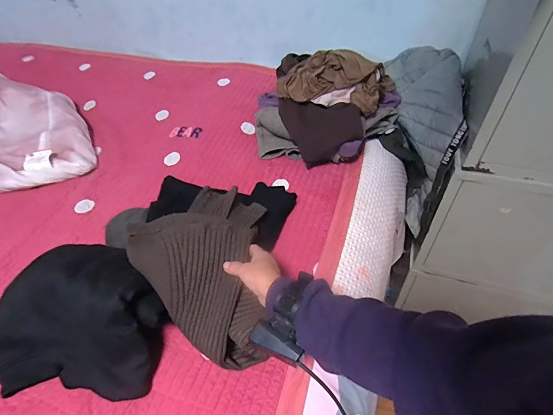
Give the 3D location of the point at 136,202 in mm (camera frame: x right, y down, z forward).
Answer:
(-309, -11, 726)

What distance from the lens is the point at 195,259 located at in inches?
20.24

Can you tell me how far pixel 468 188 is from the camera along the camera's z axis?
0.743 metres

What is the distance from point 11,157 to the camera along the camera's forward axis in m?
0.827

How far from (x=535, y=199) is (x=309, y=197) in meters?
0.481

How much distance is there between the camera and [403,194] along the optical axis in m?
0.855

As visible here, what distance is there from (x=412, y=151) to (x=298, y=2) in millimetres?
583

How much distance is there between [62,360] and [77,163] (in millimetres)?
520

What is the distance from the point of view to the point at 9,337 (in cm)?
49.8

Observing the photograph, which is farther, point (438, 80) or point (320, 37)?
point (320, 37)

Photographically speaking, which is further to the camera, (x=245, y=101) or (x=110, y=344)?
(x=245, y=101)

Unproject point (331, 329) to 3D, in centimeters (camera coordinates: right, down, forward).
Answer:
(6.1, 13.5, 36.6)

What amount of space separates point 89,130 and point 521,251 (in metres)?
1.226

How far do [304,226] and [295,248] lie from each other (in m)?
0.057

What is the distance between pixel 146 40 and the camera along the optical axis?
122.6 cm

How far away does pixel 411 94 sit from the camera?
0.859 m

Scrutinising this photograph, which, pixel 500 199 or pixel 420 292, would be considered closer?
pixel 500 199

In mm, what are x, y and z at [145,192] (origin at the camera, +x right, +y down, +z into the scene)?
(-297, -34, 744)

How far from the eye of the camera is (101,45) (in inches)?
50.58

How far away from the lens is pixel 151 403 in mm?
477

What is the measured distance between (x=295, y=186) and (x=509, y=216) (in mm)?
500

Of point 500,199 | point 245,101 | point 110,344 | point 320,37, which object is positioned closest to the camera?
point 110,344

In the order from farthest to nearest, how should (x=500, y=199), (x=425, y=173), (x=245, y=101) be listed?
(x=245, y=101)
(x=425, y=173)
(x=500, y=199)
